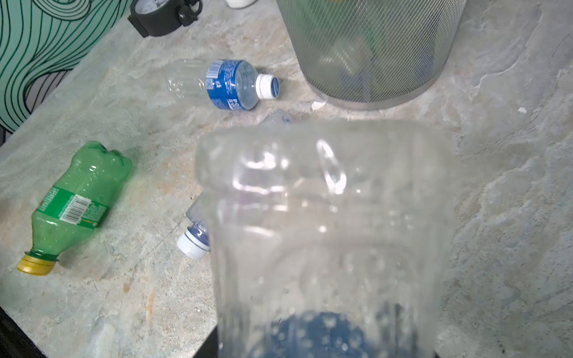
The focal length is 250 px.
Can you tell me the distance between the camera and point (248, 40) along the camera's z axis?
458 millimetres

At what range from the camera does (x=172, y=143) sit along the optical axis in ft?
1.338

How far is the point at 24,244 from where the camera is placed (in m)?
0.412

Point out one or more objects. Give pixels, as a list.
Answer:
- clear bottle (326, 243)

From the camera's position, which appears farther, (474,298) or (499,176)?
(499,176)

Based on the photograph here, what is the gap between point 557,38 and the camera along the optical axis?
0.285m

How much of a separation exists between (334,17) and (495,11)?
0.952 feet

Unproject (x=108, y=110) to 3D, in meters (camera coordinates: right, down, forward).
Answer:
(-0.315, -0.115, 0.487)

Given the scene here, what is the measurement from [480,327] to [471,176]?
0.137 m

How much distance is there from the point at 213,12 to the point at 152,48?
0.139m

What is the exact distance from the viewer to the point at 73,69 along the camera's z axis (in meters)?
0.581

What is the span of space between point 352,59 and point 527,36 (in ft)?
0.845

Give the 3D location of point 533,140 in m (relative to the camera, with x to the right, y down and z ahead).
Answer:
(0.270, -0.040, 0.249)

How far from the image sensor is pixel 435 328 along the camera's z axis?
21.5cm

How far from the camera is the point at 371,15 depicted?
8.26 inches

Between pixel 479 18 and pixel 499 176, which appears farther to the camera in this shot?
pixel 479 18

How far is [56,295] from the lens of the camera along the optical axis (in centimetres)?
35.6

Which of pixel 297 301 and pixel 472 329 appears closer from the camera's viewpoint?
pixel 297 301
